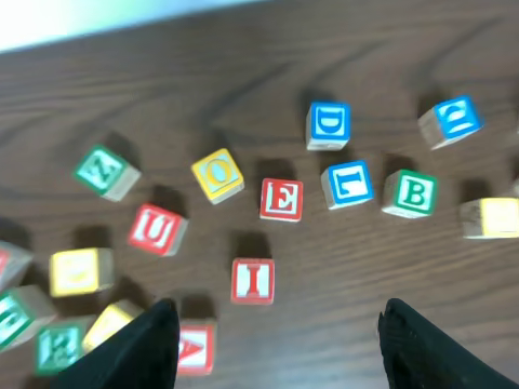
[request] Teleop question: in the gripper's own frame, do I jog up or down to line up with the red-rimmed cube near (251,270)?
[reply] down
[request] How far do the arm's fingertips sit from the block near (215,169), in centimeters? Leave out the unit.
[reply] 17.8
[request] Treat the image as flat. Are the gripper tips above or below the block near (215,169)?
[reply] below
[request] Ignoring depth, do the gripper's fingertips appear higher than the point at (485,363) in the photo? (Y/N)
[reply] Y
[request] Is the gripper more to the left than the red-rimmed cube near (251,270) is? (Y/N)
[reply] N
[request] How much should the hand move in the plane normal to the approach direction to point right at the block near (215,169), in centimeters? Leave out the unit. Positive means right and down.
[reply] (-4.5, 2.5)
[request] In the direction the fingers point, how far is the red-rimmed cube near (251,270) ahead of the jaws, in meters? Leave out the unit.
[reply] 0.127
